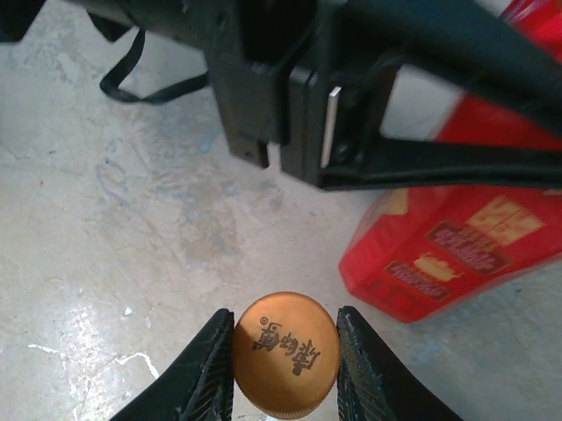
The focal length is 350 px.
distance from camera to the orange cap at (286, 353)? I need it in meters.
Depth: 0.086 m.
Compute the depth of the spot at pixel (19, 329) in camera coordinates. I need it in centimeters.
I'd say 21.3 cm.
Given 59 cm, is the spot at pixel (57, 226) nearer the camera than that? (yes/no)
yes
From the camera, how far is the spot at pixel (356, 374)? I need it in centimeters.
Roughly 7.1 cm.
